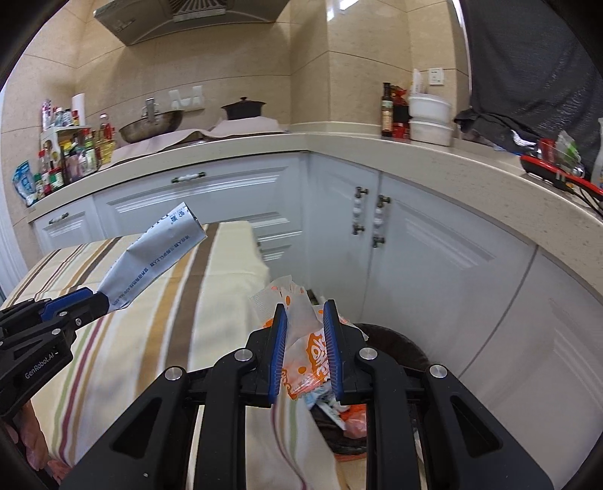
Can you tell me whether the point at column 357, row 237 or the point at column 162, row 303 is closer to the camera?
The point at column 162, row 303
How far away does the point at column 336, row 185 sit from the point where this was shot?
~25 inches
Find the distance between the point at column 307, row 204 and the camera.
~34 inches
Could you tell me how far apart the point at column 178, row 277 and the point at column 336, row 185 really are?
~19 inches
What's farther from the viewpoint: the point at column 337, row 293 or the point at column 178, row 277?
The point at column 337, row 293
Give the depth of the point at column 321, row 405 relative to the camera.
~15 inches
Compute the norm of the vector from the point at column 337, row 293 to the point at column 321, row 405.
~18 inches
